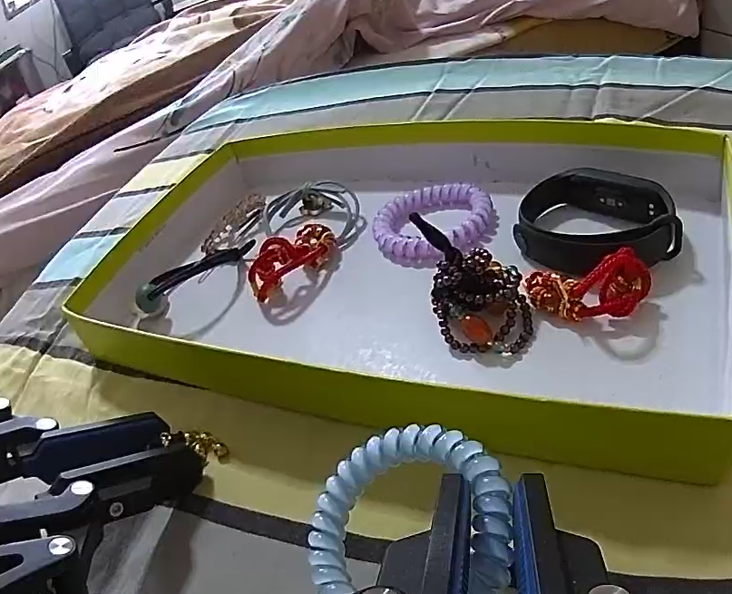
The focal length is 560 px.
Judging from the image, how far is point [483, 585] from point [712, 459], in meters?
roughly 0.068 m
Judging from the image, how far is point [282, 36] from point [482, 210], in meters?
roughly 0.618 m
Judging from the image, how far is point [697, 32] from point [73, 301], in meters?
roughly 1.287 m
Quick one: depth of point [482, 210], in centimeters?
roughly 23.4 cm
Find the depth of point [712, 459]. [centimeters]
roughly 11.6 cm
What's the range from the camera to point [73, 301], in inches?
roughly 9.9 in
